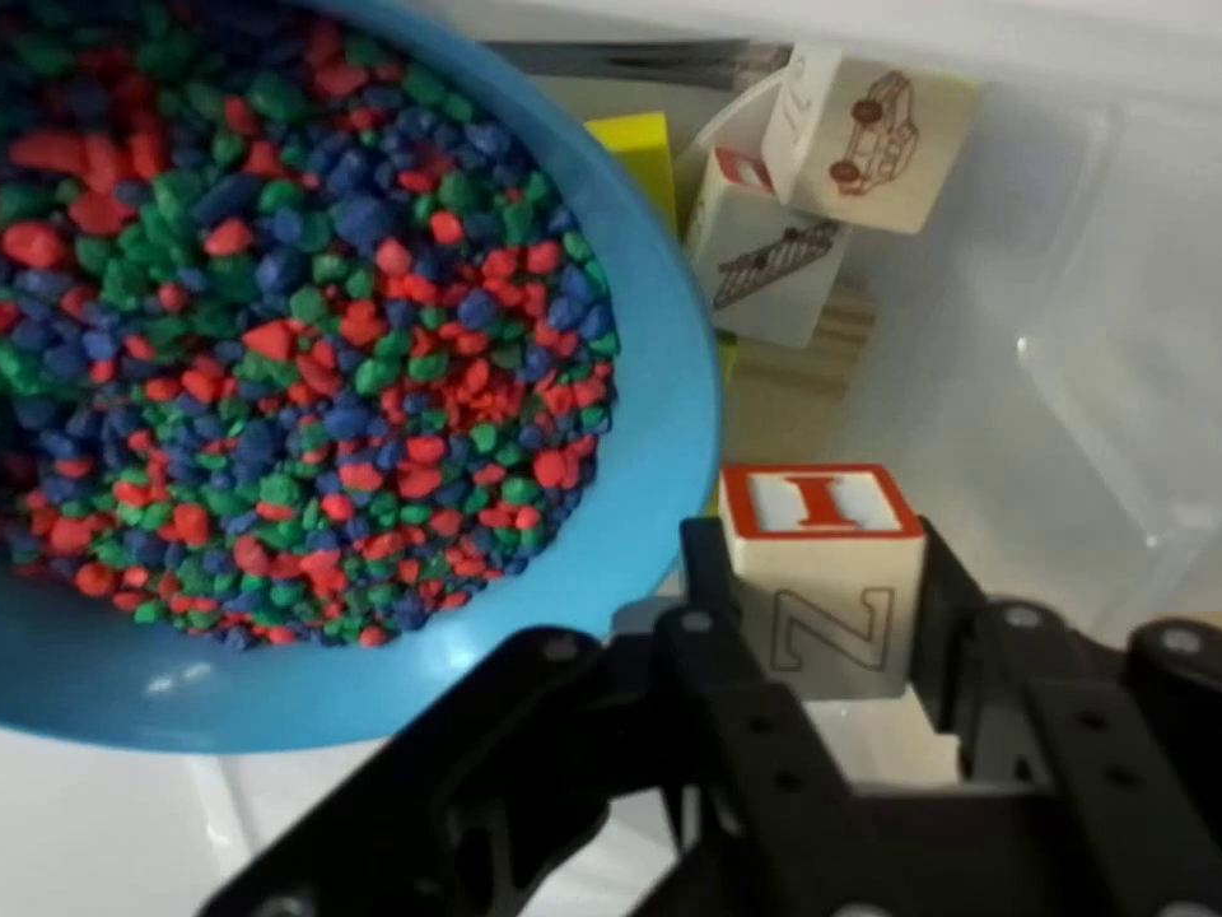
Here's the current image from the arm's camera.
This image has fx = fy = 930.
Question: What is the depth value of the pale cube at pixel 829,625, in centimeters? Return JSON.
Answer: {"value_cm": 14.8}

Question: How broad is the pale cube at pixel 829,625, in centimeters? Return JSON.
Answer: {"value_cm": 2.9}

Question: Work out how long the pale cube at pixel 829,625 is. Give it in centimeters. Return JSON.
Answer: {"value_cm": 4.1}

